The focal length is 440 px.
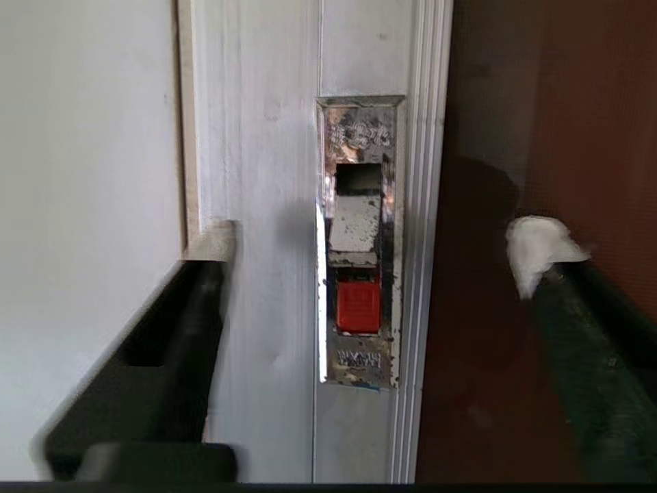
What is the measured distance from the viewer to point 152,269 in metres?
0.379

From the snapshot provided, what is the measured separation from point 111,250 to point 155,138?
10.6cm

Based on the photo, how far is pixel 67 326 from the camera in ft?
1.324

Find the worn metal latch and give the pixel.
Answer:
(359, 240)

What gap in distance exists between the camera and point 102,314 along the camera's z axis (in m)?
0.396

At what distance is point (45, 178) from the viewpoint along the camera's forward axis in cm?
37.8

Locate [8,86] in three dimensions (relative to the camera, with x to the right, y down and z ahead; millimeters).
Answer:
(-264, -132, 365)

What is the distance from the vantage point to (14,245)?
396 mm

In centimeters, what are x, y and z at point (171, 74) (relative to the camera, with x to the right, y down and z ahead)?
(-12.2, -13.3, 34.2)

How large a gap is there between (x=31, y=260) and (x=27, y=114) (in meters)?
0.126

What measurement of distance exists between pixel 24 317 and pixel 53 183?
13.1 centimetres

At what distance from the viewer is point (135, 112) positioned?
354mm

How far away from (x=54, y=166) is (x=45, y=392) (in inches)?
8.47

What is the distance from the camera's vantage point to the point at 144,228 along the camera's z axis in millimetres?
373

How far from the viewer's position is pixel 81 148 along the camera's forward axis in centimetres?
36.7
